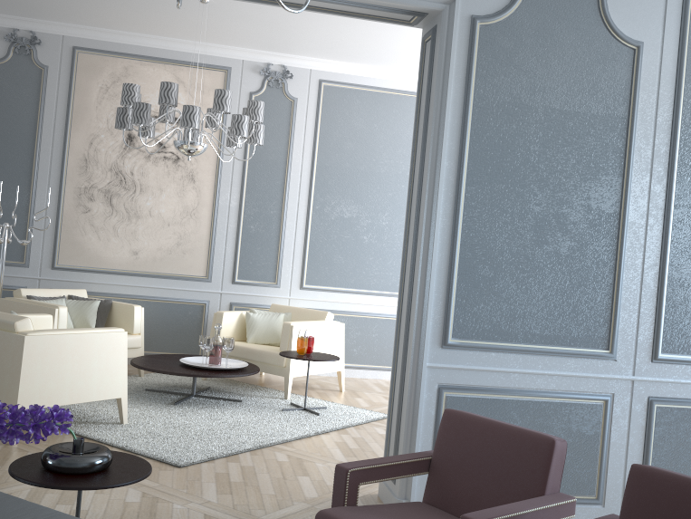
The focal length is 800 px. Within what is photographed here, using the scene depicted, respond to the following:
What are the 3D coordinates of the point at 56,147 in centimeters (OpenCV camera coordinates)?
(-237, -92, 661)

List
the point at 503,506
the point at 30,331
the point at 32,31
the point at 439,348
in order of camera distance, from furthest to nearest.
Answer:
the point at 32,31, the point at 30,331, the point at 439,348, the point at 503,506

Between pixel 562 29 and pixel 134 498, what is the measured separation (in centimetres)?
274

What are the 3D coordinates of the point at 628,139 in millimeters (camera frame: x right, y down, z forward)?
(1279, -539, 3589)

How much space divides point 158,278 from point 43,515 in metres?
4.78

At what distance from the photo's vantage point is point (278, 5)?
359 centimetres

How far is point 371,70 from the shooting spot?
7047 millimetres

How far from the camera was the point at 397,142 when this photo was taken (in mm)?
7132

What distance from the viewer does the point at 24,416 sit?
2.37m

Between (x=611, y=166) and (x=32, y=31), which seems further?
(x=32, y=31)

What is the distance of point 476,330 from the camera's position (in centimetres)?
349

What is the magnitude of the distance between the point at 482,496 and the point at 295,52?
5005 millimetres

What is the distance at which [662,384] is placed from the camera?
12.0 feet

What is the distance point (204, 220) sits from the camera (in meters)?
6.84

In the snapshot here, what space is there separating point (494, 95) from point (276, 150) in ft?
12.1

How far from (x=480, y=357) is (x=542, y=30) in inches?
57.6

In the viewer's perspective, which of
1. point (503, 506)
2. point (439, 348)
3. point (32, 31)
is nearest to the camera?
point (503, 506)

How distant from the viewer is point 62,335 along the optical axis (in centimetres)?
428

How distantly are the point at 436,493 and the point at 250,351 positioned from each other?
354 cm

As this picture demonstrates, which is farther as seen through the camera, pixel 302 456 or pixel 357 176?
pixel 357 176

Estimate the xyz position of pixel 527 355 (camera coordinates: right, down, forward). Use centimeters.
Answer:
(80, 42, 353)

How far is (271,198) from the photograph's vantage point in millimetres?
6943

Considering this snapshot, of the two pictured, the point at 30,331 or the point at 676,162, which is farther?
the point at 30,331
